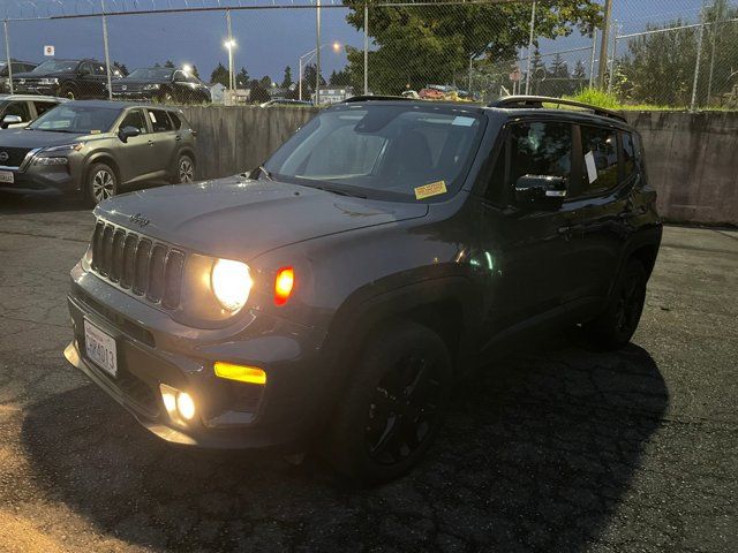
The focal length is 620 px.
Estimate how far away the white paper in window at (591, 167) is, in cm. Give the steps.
Endpoints: (588, 151), (593, 182)
Physical size ~ 20.2 cm
Apparent size = sqrt((593 - 588)**2 + (182 - 151)**2) = 31 px
Depth = focal length * physical size / apparent size = 620 * 20.2 / 31 = 404.0 cm
